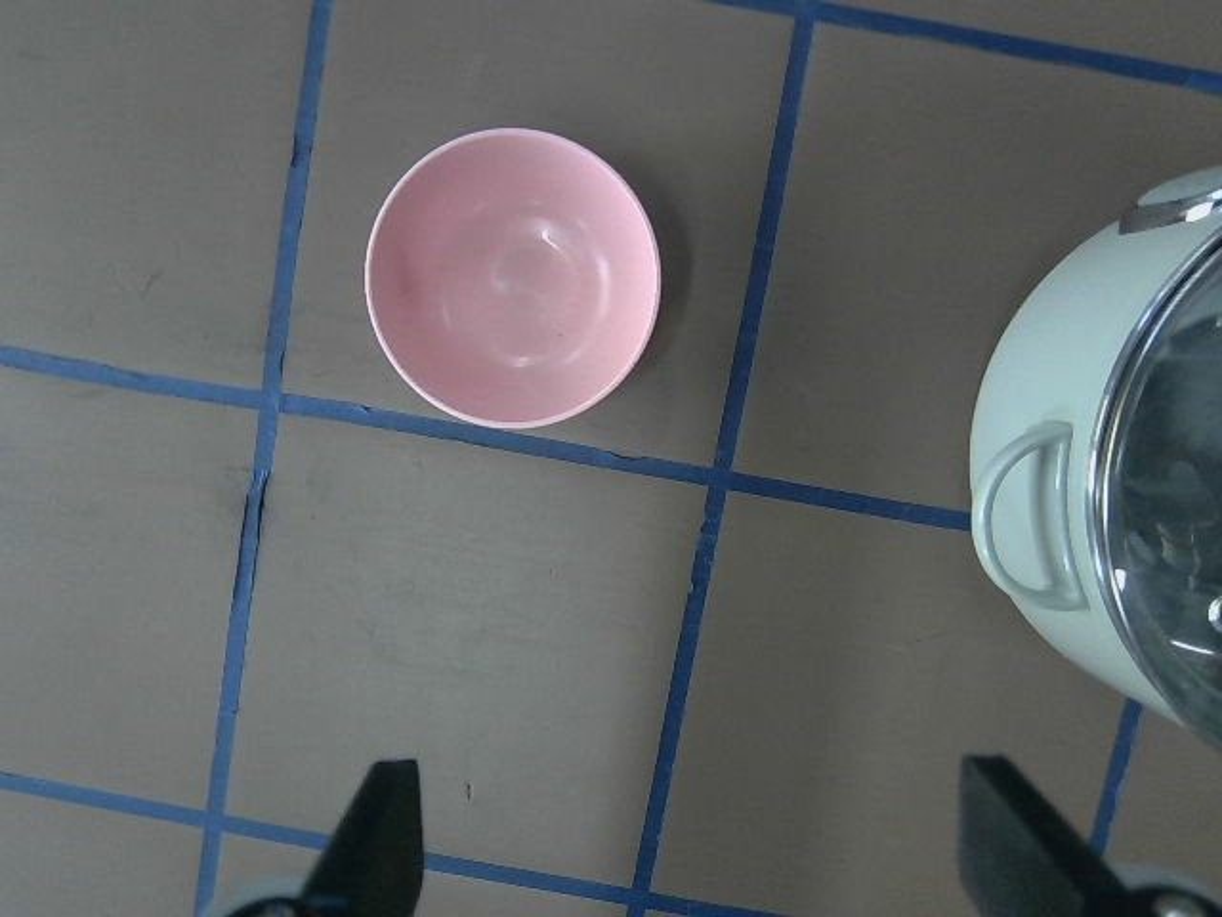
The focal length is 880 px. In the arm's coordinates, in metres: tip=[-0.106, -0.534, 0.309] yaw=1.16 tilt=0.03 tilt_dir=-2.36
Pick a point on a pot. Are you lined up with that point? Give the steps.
Pot: pixel (1096, 425)
Spot straight below the gripper: (657, 515)
Gap right in the image ≈ 0.158 m
Gap up in the image ≈ 0.055 m
Image right, in the arm's axes = (cos(yaw), sin(yaw)) = (cos(1.16), sin(1.16)) = (0.399, 0.917)
Image up, in the arm's axes = (-sin(yaw), cos(yaw)) = (-0.917, 0.399)
Move = gap right × image right + gap up × image up = 0.158 × (0.399, 0.917) + 0.055 × (-0.917, 0.399) = (0.013, 0.167) m
New position = tip + move = (-0.106, -0.534) + (0.013, 0.167) = (-0.093, -0.367) m
Distance to move = √(0.013² + 0.167²) = 0.168 m
Lined up (within 0.02 m)? 0.168 ≥ 0.02, so no
